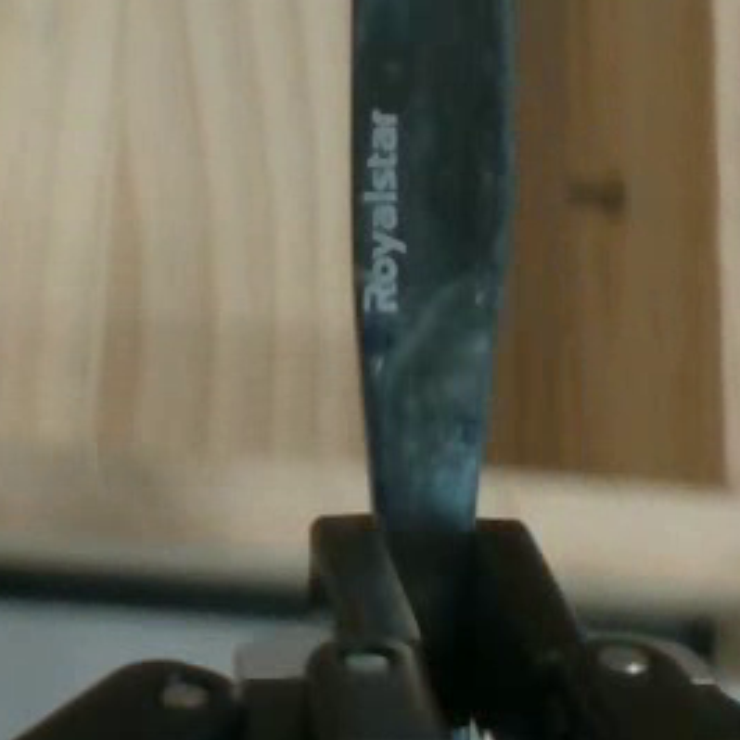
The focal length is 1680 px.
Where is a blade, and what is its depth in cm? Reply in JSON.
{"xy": [424, 168], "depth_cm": 17.4}
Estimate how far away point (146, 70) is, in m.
0.399
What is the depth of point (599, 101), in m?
0.366
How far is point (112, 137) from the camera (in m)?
0.394
